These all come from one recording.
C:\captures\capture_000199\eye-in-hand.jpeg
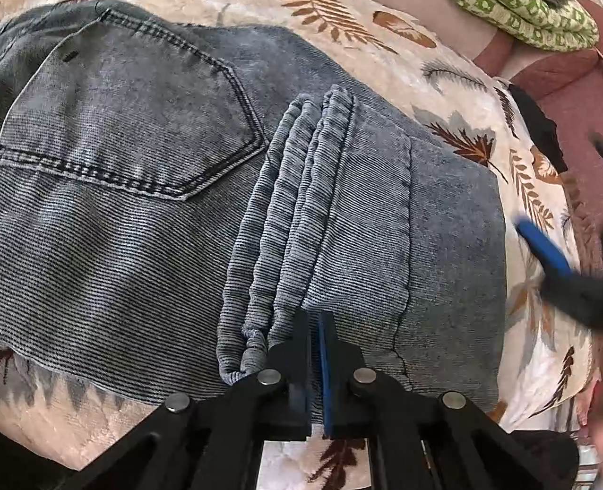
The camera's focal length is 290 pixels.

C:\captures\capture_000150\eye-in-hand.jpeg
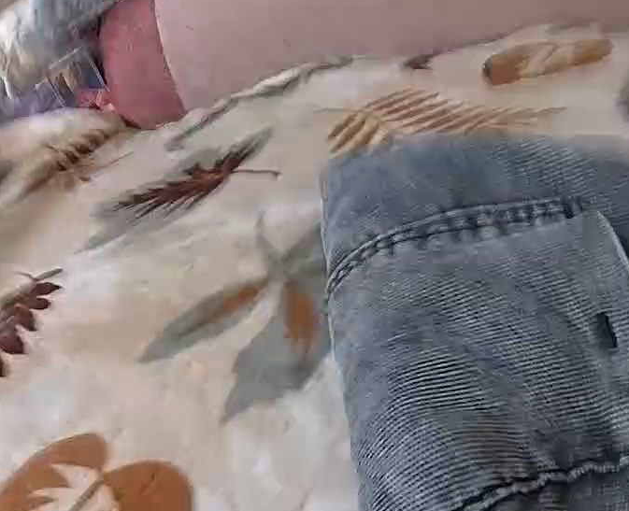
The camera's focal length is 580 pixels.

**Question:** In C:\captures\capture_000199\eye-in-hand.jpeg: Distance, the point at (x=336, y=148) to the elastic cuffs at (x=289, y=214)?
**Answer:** Approximately 1.9 in.

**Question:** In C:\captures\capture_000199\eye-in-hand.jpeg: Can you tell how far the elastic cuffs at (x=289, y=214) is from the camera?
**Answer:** Roughly 4.9 in from the viewpoint.

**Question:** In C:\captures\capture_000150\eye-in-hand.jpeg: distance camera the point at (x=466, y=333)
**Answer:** About 5.6 in from the camera.

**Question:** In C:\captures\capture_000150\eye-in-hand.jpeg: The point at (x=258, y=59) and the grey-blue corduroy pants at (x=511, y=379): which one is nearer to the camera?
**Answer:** The grey-blue corduroy pants at (x=511, y=379) is closer to the camera.

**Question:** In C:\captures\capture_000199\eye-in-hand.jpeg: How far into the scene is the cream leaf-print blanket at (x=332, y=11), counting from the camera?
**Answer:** It's 11.0 in away.

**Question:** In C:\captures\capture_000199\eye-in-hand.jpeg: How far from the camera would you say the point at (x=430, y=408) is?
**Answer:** The point at (x=430, y=408) sits about 2.6 in away.

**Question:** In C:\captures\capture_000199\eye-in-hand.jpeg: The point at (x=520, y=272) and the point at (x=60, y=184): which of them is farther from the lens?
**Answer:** The more distant is the point at (x=520, y=272).

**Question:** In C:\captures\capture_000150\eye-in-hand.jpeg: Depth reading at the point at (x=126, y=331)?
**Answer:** Its depth is about 11.0 in.

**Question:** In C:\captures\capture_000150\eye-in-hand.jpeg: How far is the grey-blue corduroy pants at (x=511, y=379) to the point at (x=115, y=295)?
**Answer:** About 9.6 in, straight-line.

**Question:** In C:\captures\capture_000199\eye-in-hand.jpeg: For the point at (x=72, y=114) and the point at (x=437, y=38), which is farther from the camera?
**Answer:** That's the point at (x=437, y=38).

